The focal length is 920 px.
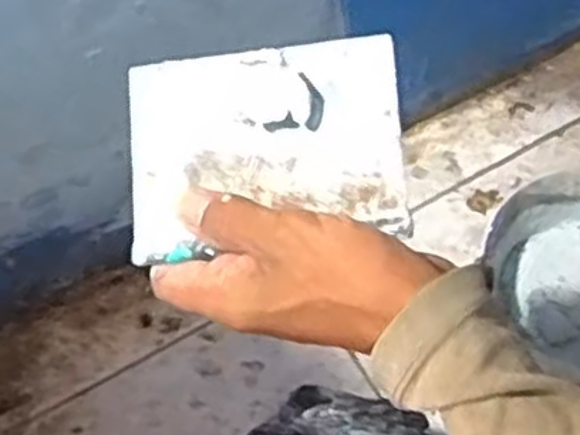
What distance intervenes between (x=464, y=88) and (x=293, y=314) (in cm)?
58.3

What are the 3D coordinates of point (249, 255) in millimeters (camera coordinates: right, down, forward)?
(-16, 15, 369)

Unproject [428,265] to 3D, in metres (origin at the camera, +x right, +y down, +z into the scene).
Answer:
(0.054, 0.018, 0.352)

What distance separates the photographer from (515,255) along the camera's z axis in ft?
2.691

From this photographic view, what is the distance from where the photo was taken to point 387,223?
0.379 metres

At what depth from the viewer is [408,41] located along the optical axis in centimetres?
80.8

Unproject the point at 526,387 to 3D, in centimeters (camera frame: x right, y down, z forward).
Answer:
(8.7, 6.3, 33.4)

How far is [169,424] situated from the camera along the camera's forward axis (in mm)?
770

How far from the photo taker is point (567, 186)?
786 millimetres

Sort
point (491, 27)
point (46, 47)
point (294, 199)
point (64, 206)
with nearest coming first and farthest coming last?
point (294, 199), point (46, 47), point (64, 206), point (491, 27)

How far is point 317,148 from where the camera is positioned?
39.3 cm

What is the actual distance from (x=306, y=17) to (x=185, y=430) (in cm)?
34.9

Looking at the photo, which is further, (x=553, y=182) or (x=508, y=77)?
(x=508, y=77)

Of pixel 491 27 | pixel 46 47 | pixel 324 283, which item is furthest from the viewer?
pixel 491 27

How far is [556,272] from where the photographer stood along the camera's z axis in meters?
0.806

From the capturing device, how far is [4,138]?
66.6 cm

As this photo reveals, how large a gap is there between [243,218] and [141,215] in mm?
58

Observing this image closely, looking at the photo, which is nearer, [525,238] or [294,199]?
[294,199]

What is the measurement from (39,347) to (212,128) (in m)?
0.488

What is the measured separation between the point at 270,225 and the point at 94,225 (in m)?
0.455

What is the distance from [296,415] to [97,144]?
10.76 inches

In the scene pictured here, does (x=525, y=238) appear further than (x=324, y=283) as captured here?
Yes

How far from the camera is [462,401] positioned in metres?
0.328
